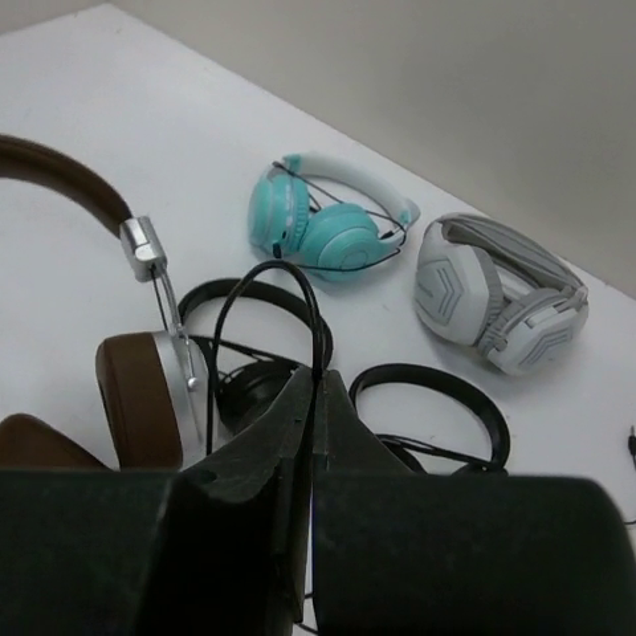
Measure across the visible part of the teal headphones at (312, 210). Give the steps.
True span ≈ 17.1 cm
Endpoints: (256, 184), (399, 251)
Apparent span = sqrt((399 - 256)^2 + (251 - 184)^2) = 158 px
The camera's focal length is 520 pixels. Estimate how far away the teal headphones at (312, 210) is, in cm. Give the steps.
Distance from the camera = focal length * true span / apparent span = 520 * 17.1 / 158 = 56.3 cm
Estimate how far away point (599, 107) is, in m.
0.56
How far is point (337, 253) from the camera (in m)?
0.52
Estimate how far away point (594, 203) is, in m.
0.63
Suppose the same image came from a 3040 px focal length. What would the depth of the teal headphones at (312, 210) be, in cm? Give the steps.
Distance from the camera = focal length * true span / apparent span = 3040 * 17.1 / 158 = 329.0 cm
